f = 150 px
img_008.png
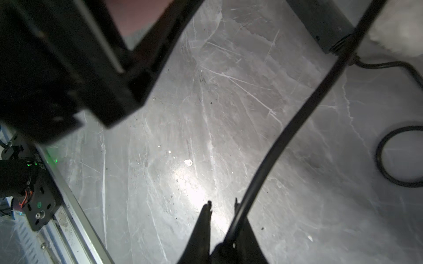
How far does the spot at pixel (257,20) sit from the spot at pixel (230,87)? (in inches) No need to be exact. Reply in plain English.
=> The spot at pixel (230,87) and the spot at pixel (257,20) sit about 4 inches from each other.
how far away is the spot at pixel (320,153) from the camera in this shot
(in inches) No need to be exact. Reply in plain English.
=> In camera coordinates, the spot at pixel (320,153) has a depth of 7 inches.
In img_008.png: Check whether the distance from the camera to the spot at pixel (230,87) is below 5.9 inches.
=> no
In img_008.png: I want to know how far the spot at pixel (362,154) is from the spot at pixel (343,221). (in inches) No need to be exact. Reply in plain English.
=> Going straight from the spot at pixel (362,154) to the spot at pixel (343,221) covers 3 inches.
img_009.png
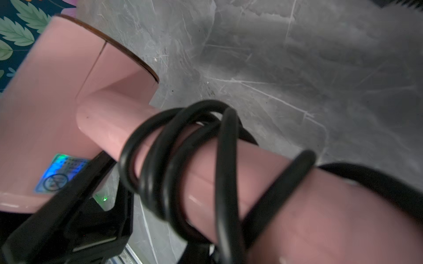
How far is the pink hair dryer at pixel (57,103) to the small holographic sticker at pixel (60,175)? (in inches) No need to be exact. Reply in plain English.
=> Going straight from the pink hair dryer at pixel (57,103) to the small holographic sticker at pixel (60,175) covers 2 inches.
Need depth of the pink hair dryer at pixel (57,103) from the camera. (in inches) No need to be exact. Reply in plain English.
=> From the look of it, the pink hair dryer at pixel (57,103) is 4 inches from the camera.
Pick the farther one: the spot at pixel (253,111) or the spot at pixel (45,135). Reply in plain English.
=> Measured from the camera, the farther of the spot at pixel (253,111) and the spot at pixel (45,135) is the spot at pixel (253,111).
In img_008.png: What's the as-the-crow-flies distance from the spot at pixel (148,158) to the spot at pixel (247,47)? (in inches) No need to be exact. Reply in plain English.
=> From the spot at pixel (148,158) to the spot at pixel (247,47) it is 9 inches.
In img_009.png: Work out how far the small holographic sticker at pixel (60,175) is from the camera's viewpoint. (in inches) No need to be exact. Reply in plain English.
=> The depth of the small holographic sticker at pixel (60,175) is 4 inches.
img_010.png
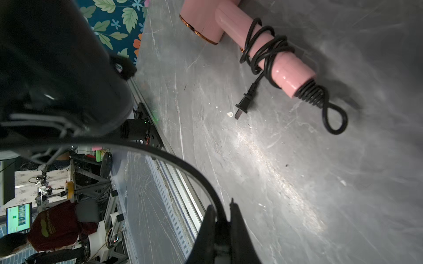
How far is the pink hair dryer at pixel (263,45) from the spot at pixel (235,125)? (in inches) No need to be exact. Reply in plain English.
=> Going straight from the pink hair dryer at pixel (263,45) to the spot at pixel (235,125) covers 5 inches.
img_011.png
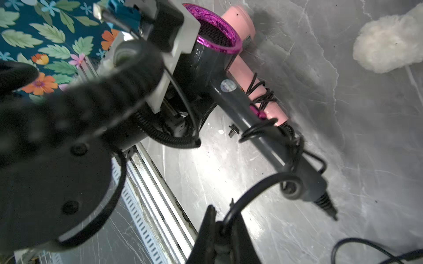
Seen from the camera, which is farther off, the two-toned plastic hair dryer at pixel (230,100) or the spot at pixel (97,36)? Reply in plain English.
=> Comparing the spot at pixel (97,36) and the two-toned plastic hair dryer at pixel (230,100), the more distant object is the spot at pixel (97,36).
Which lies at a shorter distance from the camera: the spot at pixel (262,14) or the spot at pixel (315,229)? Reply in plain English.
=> The spot at pixel (262,14) and the spot at pixel (315,229) differ in depth, and the closer of them is the spot at pixel (315,229).
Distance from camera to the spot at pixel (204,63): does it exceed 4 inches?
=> yes
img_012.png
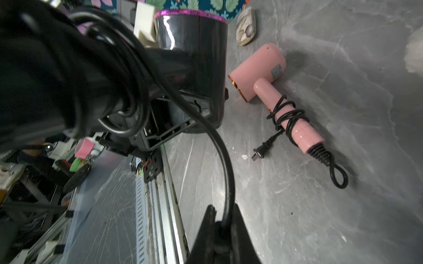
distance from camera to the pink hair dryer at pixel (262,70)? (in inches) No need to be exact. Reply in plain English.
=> Looking through the camera, the pink hair dryer at pixel (262,70) is about 12 inches away.
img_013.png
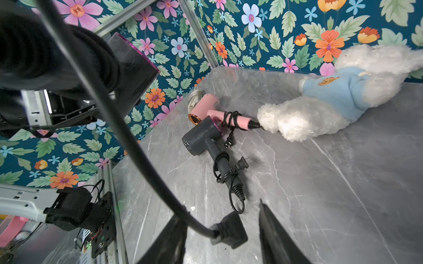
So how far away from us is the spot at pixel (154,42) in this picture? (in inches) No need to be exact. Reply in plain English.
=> The picture puts the spot at pixel (154,42) at a depth of 28 inches.
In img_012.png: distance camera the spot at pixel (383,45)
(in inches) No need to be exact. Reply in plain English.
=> In camera coordinates, the spot at pixel (383,45) has a depth of 10 inches.
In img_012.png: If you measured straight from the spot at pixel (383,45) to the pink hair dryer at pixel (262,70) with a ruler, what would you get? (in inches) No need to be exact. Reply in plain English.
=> The real-world distance between the spot at pixel (383,45) and the pink hair dryer at pixel (262,70) is approximately 8 inches.
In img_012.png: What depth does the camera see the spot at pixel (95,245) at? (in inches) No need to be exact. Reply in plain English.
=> Measured from the camera, the spot at pixel (95,245) is 18 inches away.
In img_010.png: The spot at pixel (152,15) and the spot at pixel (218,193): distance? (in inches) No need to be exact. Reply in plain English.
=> The Euclidean distance from the spot at pixel (152,15) to the spot at pixel (218,193) measures 21 inches.
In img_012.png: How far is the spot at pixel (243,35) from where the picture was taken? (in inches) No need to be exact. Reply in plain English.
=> The spot at pixel (243,35) sits 18 inches from the camera.
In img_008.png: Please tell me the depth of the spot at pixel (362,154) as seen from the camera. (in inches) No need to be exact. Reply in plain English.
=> Along the camera's viewing axis, the spot at pixel (362,154) is 7 inches out.
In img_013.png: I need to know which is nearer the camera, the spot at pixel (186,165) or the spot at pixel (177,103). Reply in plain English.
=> Comparing the spot at pixel (186,165) with the spot at pixel (177,103), the nearer to the camera is the spot at pixel (186,165).
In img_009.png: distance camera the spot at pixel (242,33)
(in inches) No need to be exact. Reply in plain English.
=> From the lens, the spot at pixel (242,33) is about 7 inches away.
